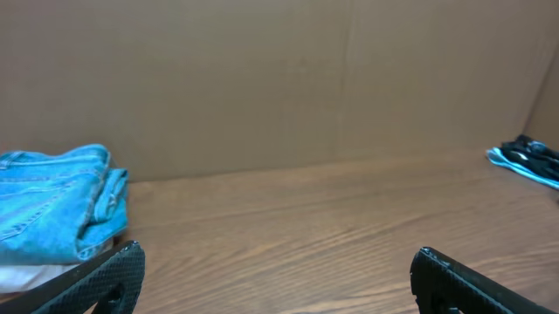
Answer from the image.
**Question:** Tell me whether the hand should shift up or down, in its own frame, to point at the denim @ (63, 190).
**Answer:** down

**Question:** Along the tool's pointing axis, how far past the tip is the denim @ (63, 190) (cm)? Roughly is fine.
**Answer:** 28cm

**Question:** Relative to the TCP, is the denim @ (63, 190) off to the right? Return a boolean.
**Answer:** false

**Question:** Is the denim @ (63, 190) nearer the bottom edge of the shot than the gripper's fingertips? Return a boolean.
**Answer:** false

